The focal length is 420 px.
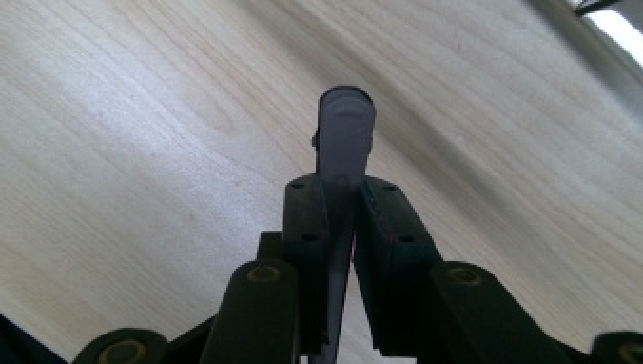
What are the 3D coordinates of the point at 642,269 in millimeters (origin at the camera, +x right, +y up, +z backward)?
(130, -36, -171)

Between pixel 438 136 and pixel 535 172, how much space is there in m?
0.041

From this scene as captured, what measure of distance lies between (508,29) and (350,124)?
0.336 ft

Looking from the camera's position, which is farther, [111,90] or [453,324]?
[111,90]

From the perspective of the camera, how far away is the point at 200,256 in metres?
0.173

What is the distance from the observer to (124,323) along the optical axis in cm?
17.9

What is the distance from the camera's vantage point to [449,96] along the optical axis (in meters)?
0.161

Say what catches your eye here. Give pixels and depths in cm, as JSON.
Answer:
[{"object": "grey stick", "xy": [345, 159], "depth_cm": 9.3}]

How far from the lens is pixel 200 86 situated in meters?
0.162

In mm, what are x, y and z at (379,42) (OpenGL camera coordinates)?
(22, 52, -159)

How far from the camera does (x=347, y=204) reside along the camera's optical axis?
3.84 inches

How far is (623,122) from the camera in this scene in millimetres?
162

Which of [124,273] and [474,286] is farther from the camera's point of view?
[124,273]

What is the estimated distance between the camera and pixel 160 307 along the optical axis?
0.177 meters

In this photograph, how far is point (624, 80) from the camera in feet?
0.524

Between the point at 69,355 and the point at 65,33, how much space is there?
141mm

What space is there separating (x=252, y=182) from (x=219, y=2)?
0.069 metres
